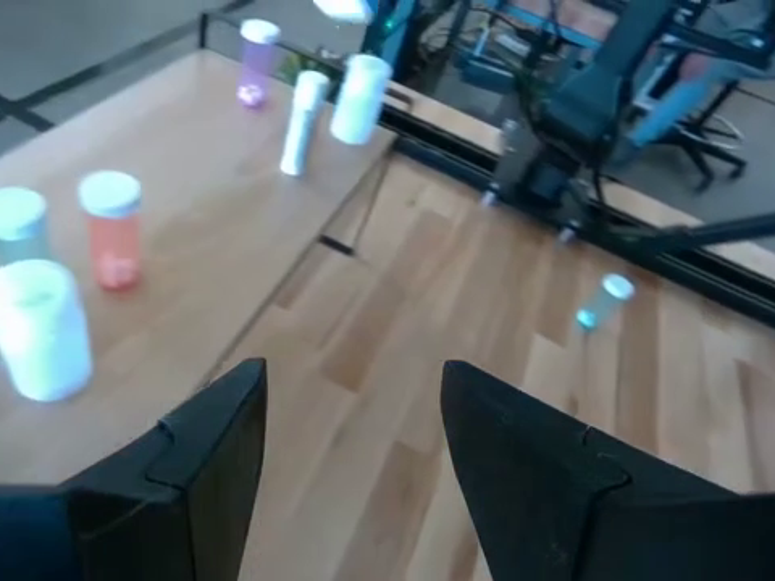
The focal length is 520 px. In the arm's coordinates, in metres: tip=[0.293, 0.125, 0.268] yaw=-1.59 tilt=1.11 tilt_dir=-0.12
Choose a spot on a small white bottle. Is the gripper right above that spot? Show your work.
Small white bottle: pixel (310, 83)
Spot straight below the gripper: below the image
Gap right in the image: about -0.002 m
Gap up in the image: about 0.262 m
Image right, in the arm's axes = (cos(yaw), sin(yaw)) = (cos(-1.59), sin(-1.59)) = (-0.019, -1.000)
Image up, in the arm's axes = (-sin(yaw), cos(yaw)) = (1.000, -0.019)
Move = gap right * image right + gap up * image up = -0.002 * (-0.019, -1.000) + 0.262 * (1.000, -0.019) = (0.262, -0.003) m
Goal = tip + move = (0.293, 0.125) + (0.262, -0.003) = (0.555, 0.122) m
Length of the move = sqrt(0.262^2 + (-0.003)^2) = 0.262 m
Lined up (within 0.02 m)? 0.262 >= 0.02, so no
